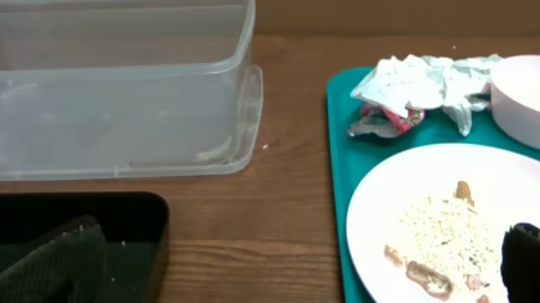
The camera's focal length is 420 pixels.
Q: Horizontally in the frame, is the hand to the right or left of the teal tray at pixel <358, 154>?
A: left
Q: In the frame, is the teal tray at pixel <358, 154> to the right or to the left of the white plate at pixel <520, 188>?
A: left
